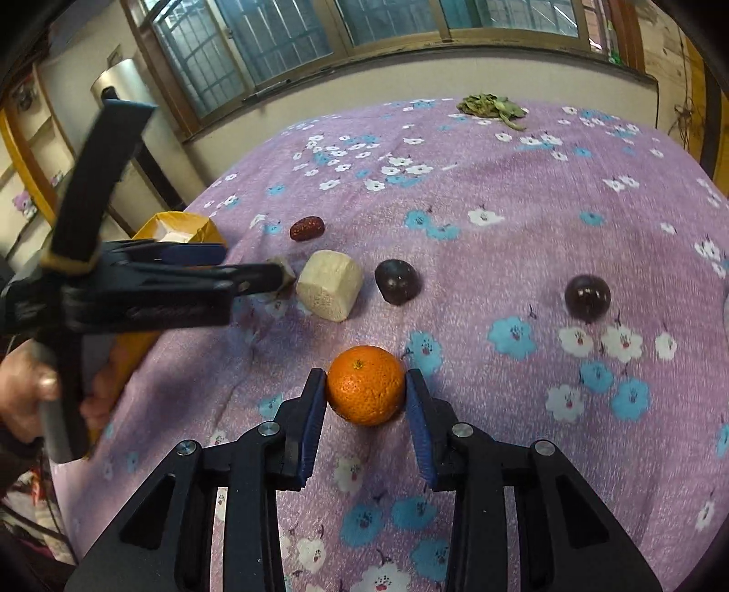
How far into the scene is the orange at pixel (366,385), counting from the camera?
A. 4 inches
B. 2 inches
C. 12 inches
D. 7 inches
A
Does the camera see the purple bench at pixel (523,218) at a greater distance than the spot at (428,201)?
A. Yes
B. No
B
So is the spot at (208,262) further from the camera than 5 inches, would you say?
A. No
B. Yes
B
